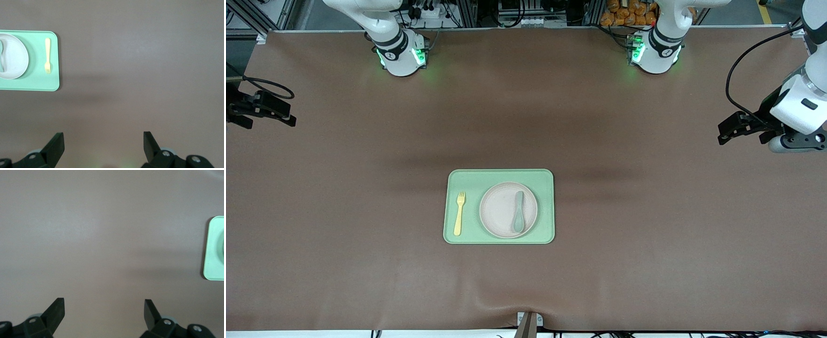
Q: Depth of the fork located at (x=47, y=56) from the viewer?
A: Depth: 0.600 meters.
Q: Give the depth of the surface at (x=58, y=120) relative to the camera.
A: Approximately 0.660 meters.
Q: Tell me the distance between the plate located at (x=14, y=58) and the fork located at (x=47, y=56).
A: Approximately 0.154 meters.
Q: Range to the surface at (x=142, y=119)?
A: Maybe 0.647 meters.
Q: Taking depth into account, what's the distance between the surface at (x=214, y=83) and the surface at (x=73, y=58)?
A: They're about 0.646 meters apart.
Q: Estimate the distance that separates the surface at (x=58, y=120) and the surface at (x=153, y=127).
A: I get 0.464 meters.
